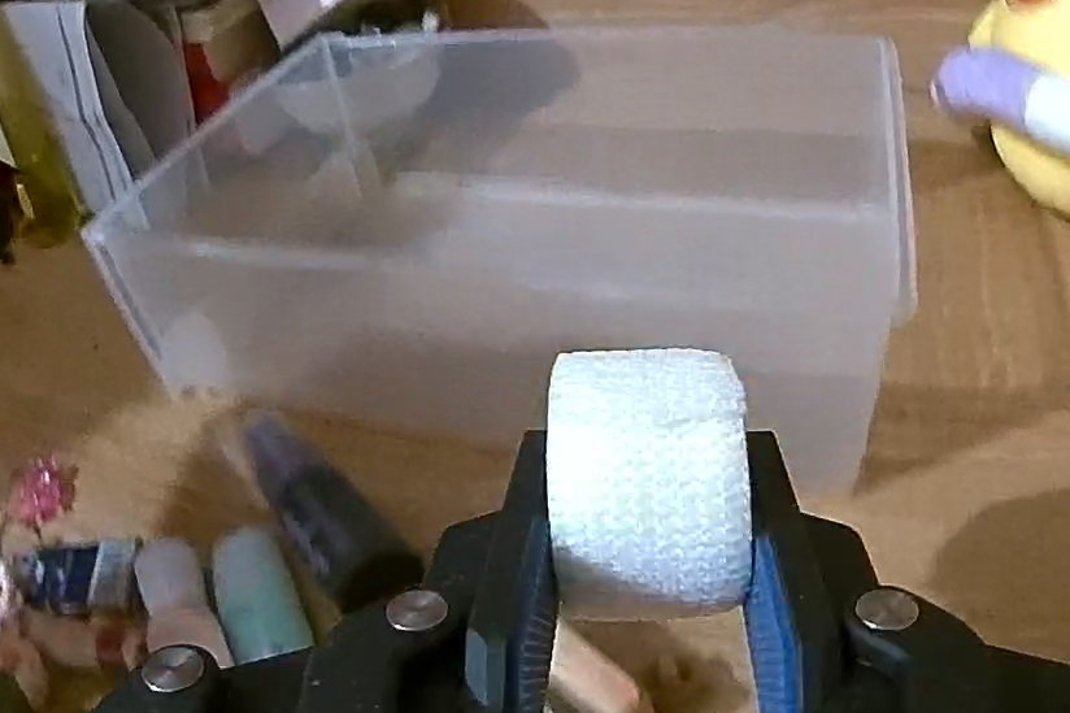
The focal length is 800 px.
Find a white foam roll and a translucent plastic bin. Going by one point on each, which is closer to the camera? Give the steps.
White foam roll: pixel (643, 427), depth ≈ 10.1 cm
Translucent plastic bin: pixel (391, 234), depth ≈ 34.9 cm
Depths: 10.1 < 34.9
Answer: white foam roll
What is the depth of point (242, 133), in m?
0.298
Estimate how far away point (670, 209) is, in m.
0.341
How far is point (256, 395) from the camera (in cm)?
26.8
